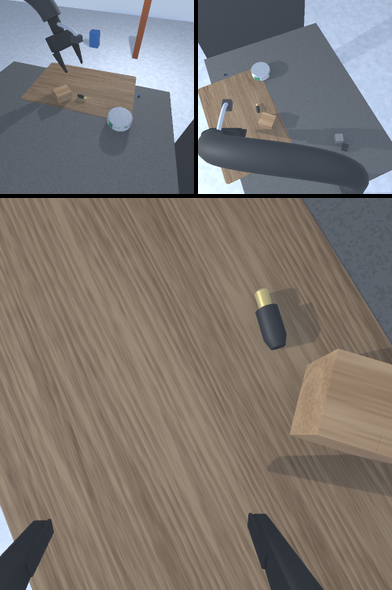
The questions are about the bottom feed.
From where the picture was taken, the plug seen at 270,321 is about 19 cm away.
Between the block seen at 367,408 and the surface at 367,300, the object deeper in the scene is the surface at 367,300.
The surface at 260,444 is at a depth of 19 cm.
